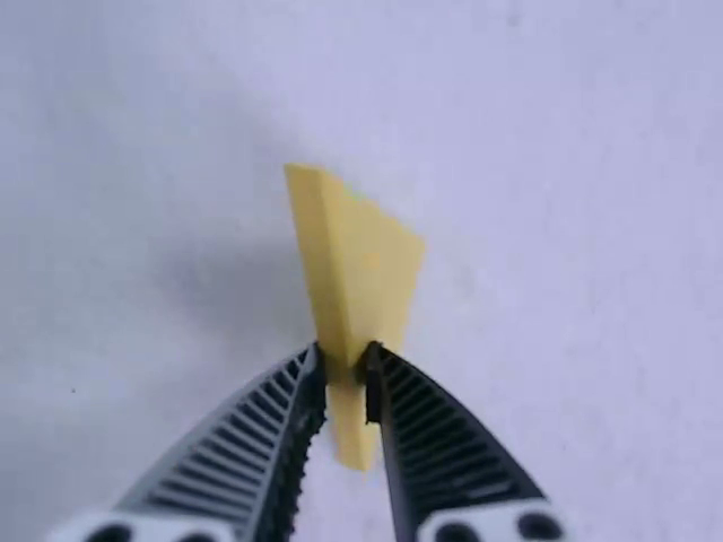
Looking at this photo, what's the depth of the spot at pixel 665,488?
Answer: 0.14m, roughly.
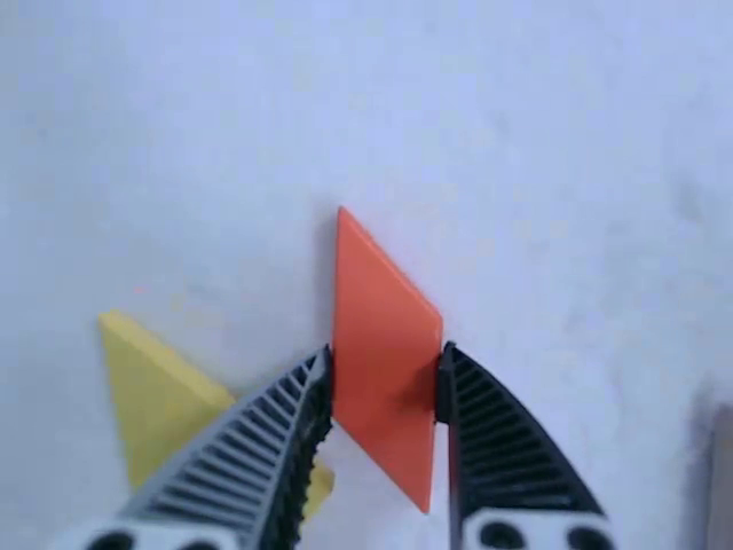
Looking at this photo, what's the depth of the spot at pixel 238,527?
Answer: 0.08m, roughly.
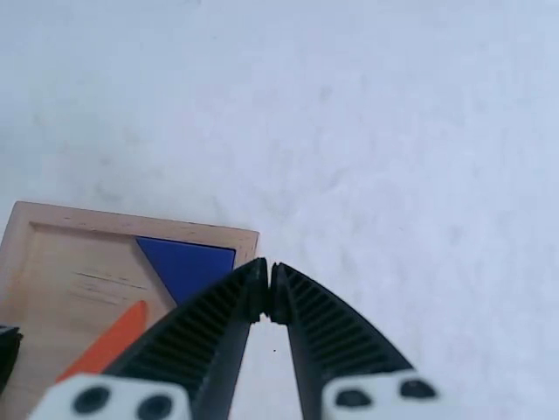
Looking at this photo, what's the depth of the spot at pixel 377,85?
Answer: 0.21m, roughly.
